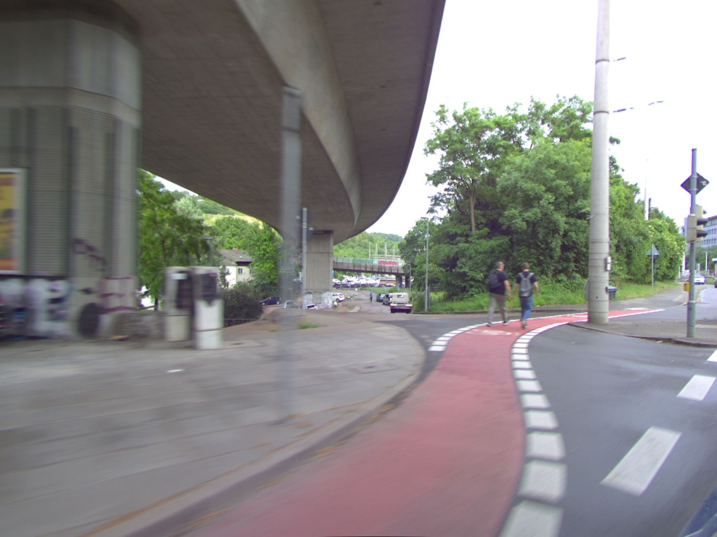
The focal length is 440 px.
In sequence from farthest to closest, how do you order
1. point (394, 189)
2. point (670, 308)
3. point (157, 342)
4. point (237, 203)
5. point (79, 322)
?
1. point (394, 189)
2. point (237, 203)
3. point (670, 308)
4. point (79, 322)
5. point (157, 342)

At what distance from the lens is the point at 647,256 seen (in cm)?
3173

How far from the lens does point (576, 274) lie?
2438cm

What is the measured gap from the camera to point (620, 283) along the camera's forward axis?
26.9m

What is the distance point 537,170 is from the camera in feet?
75.6

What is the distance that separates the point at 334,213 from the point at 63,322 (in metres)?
38.4

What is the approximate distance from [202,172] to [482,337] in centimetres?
1964

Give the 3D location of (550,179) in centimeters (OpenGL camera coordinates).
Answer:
(1012, 451, -2301)

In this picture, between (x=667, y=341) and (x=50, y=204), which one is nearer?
(x=50, y=204)

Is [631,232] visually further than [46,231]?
Yes

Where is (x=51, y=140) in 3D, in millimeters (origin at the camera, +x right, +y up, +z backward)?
(-5689, 2294, -8487)

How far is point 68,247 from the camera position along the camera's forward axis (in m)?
8.48

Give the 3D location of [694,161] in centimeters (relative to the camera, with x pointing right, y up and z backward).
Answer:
(760, 233, -973)

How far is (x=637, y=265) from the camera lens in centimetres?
2779

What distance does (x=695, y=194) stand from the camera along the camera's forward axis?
9724 millimetres

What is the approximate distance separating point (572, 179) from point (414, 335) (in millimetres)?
17267

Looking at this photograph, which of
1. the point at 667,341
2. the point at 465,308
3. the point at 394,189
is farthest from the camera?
the point at 394,189

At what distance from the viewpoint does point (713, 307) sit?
1882 centimetres

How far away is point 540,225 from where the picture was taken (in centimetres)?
2338

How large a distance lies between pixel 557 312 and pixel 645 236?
1300cm

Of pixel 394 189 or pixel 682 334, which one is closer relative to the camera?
pixel 682 334

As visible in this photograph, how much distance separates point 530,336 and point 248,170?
18519 millimetres

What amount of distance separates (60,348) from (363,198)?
1748 inches
